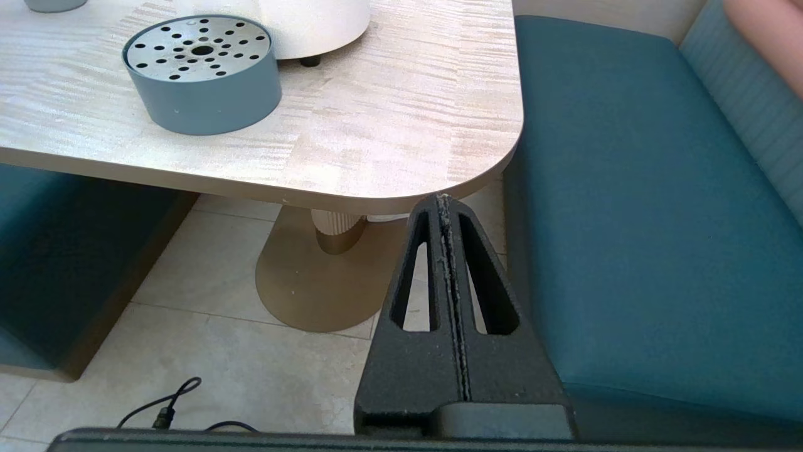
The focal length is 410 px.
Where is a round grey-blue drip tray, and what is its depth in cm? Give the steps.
Pixel: (202, 71)
Opposite edges: (137, 89), (275, 59)
Apparent size = √((275 - 137)² + (89 - 59)²) = 141 px
Real size ≈ 12.0 cm
Depth = focal length · real size / apparent size = 410 · 12.0 / 141 = 34.9 cm
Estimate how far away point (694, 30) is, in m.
1.033
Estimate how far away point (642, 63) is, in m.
0.980
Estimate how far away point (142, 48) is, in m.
0.364
